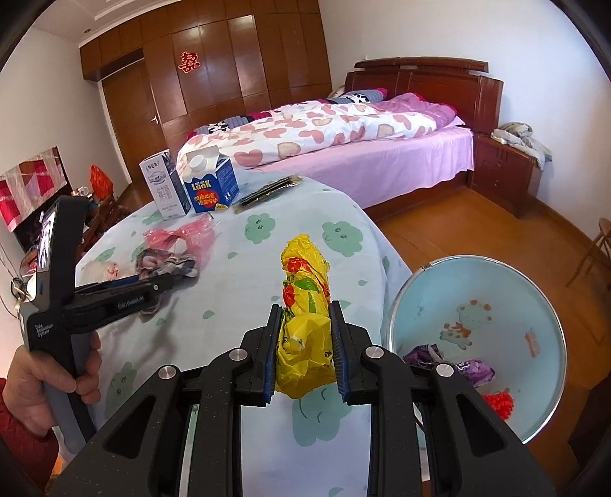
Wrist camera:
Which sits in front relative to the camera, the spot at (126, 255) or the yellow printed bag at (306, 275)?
yellow printed bag at (306, 275)
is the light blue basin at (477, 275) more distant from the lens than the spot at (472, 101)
No.
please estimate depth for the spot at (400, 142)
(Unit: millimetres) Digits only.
1116
